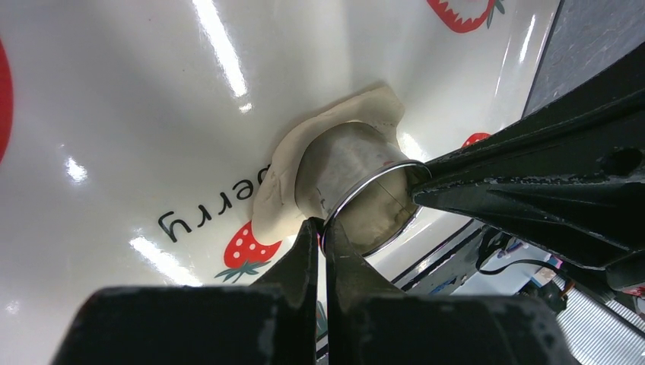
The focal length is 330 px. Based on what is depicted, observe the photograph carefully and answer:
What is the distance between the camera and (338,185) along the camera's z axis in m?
0.132

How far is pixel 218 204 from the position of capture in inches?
5.41

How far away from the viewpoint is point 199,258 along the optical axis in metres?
0.148

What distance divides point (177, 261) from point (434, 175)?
11.9 cm

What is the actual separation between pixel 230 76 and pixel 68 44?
0.141 ft

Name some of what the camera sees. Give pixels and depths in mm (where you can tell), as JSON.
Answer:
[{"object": "flattened dough", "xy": [274, 190], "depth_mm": 140}, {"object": "ring cutter", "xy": [357, 182]}]

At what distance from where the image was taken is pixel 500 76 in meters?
0.207

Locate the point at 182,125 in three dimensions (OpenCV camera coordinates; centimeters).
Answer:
(-4.8, -1.9, 10.9)

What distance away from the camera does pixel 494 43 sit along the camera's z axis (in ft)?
0.602

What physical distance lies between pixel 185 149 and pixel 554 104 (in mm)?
130

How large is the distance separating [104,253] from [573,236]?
0.598 ft

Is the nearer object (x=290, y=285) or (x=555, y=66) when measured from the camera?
(x=290, y=285)

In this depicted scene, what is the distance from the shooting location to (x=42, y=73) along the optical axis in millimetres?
80

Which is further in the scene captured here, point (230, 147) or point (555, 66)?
point (555, 66)

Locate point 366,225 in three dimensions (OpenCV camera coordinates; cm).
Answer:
(1.9, 2.0, 16.0)

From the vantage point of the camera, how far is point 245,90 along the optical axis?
115mm

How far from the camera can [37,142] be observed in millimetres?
88

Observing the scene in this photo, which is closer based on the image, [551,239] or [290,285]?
[290,285]
